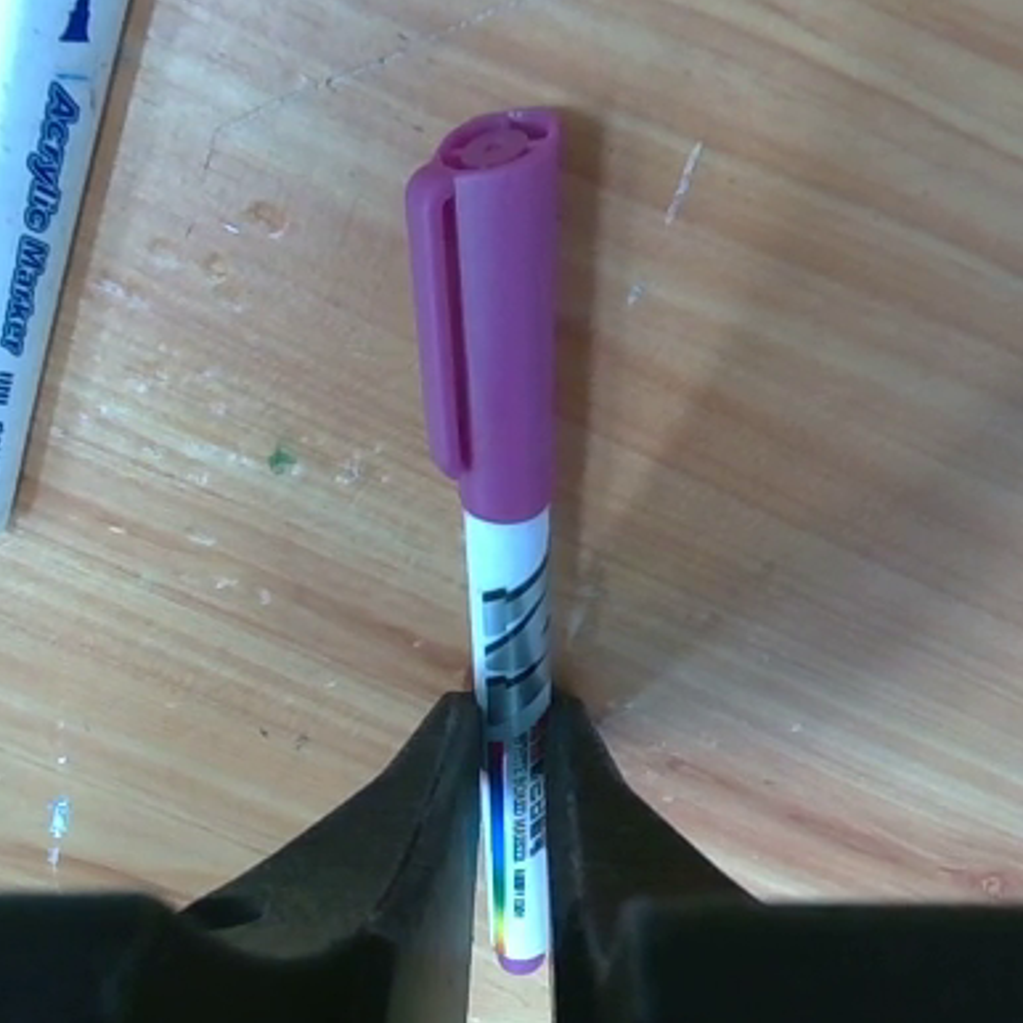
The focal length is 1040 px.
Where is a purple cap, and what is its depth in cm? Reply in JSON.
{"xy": [481, 202], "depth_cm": 9.5}
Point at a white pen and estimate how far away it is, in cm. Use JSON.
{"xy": [46, 17], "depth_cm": 8.9}
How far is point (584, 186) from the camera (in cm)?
10.1
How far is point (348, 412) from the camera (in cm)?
12.3
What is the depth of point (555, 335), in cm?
11.2
